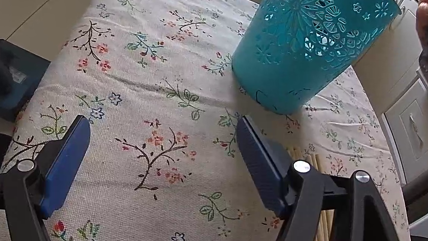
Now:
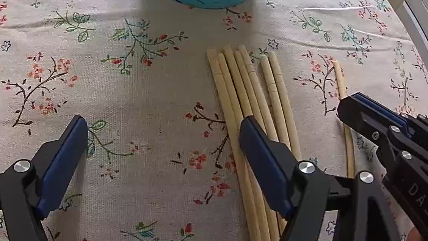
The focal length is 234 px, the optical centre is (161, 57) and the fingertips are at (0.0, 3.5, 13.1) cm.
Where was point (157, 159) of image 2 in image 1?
[253, 222]
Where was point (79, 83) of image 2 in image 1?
[199, 159]
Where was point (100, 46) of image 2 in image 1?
[210, 128]
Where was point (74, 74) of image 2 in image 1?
[193, 149]
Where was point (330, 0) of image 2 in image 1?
[342, 117]
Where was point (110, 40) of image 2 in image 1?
[217, 124]
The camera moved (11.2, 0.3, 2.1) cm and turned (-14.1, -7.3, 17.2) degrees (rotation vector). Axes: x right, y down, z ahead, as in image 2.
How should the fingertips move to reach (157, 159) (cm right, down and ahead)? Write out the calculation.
In image 1: (253, 222)
Lens distortion: too large to triangulate
Depth ~ 11.6 cm
Right of the camera ~ -0.2 cm
Down from the camera ~ 5.4 cm
From the fingertips = (right, down, depth) - fingertips = (-0.2, 5.4, 11.6) - (0.0, 3.5, 13.1) = (-0.2, 1.9, -1.5) cm
Is that point where the fingertips would close? maybe
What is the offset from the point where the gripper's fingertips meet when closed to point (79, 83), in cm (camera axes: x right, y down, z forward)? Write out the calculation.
In image 1: (199, 159)
Lens distortion: significant, but it mostly cancels in the depth
With the camera's turn undone = (199, 159) rotated by (14.1, 7.3, -17.2) degrees = (246, 80)
Shift in x = 246 - 79 = 167 px
Pixels from centre = 246 - 161 = 85 px
Depth = (focal length * move right - pixels from centre * move ahead) / shift = (234 * 11.2 - 85 * 2.1) / 167 = (2620.8 - 178.5) / 167 = 2442.3 / 167 = 14.6 cm
Right of the camera ~ -5.4 cm
Down from the camera ~ 1.7 cm
From the fingertips = (right, down, depth) - fingertips = (-5.4, 1.7, 14.6) - (0.0, 3.5, 13.1) = (-5.4, -1.8, 1.5) cm
Is that point where the fingertips would close? no
